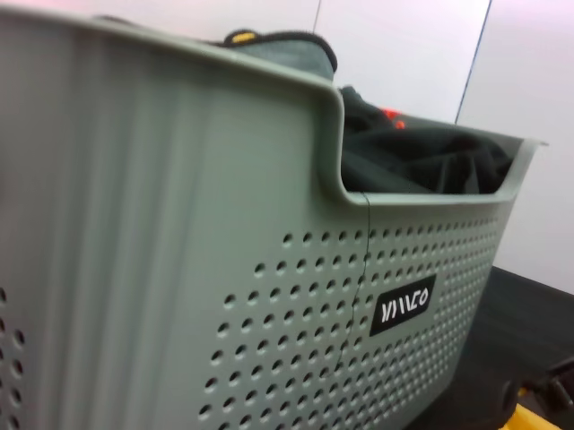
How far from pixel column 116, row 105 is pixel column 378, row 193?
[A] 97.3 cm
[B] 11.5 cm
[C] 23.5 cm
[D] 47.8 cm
[B] 11.5 cm
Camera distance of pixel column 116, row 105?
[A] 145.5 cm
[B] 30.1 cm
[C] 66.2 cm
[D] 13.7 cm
[D] 13.7 cm
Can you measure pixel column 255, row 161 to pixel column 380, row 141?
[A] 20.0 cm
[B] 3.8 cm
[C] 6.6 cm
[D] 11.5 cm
[A] 20.0 cm
